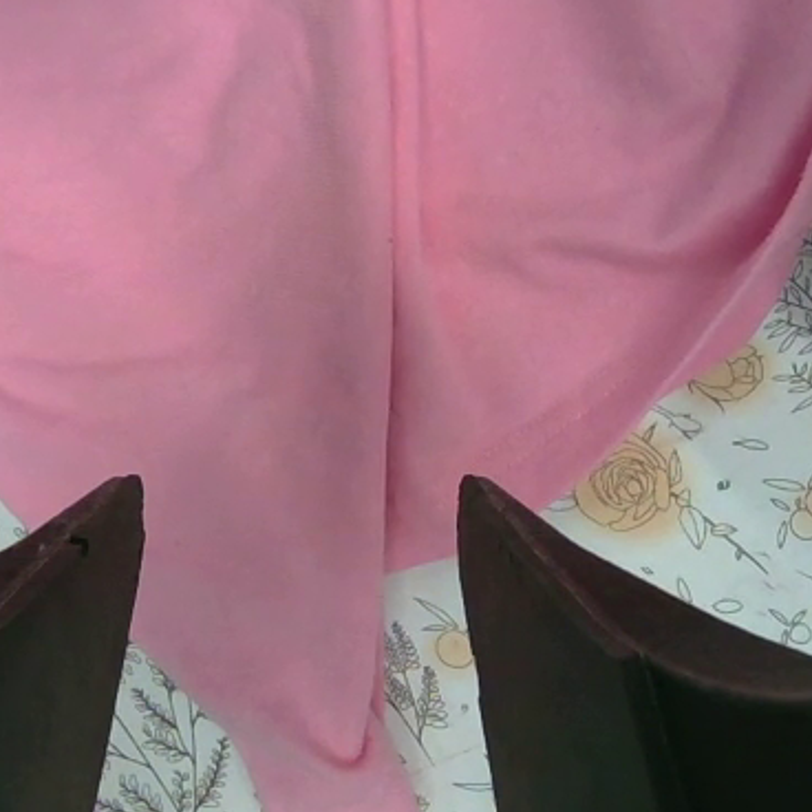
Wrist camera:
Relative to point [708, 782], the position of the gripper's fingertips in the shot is higher.
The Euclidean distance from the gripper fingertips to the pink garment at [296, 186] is 109 millimeters.
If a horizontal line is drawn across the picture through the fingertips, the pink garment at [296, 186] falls above it.
